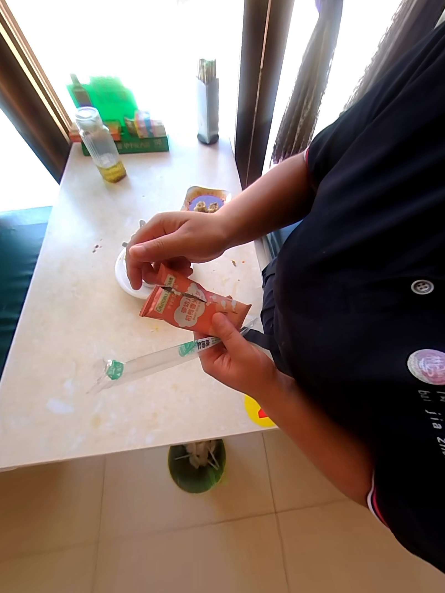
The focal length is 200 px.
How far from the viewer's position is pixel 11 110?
0.738m

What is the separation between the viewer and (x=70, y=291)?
612 millimetres

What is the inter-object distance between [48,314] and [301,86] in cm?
113.8

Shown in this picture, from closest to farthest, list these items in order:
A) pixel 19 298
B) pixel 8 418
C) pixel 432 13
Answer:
pixel 8 418 → pixel 432 13 → pixel 19 298

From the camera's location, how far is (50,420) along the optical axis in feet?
1.530

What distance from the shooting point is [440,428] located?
0.135 meters

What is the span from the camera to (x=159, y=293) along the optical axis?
8.07 inches

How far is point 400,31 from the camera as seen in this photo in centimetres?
61.9

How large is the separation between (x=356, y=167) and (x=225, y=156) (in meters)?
0.915

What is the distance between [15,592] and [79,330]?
4.270 ft

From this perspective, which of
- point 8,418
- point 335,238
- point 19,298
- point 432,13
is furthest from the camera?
point 19,298

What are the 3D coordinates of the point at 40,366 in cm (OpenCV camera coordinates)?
(-45.1, 17.3, 50.7)

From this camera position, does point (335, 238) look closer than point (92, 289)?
Yes

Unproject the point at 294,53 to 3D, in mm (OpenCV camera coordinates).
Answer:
(250, -846, 712)

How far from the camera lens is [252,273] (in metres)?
0.648

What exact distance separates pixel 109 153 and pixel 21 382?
0.784 metres

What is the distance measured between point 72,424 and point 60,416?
3.6 centimetres

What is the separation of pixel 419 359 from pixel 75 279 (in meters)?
0.765

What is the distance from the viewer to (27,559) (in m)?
0.926

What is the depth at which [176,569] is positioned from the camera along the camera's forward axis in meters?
1.046

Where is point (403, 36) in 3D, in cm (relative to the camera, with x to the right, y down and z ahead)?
(55.4, -79.6, 62.6)

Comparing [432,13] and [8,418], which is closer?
[8,418]

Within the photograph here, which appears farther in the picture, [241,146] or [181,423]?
[241,146]
